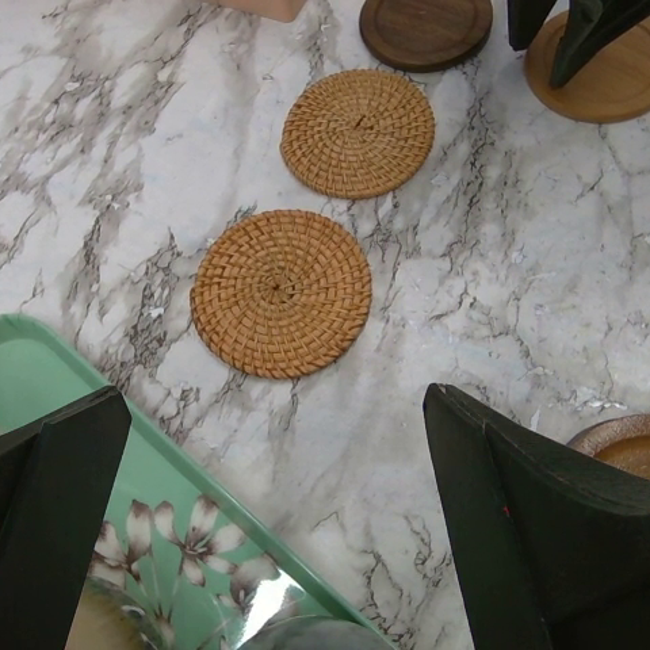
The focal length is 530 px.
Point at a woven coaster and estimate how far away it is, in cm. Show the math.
Pixel: (282, 291)
Endpoints: (191, 293), (370, 293)
Size in pixels = 370 - 191 = 179 px
Real size: about 10.7 cm
Distance from the camera = focal length * real size / size in pixels = 530 * 10.7 / 179 = 31.7 cm
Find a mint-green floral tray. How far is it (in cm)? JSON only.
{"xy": [209, 572], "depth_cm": 27.0}
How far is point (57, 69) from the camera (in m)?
0.404
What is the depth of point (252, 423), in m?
0.296
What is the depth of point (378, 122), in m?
0.340
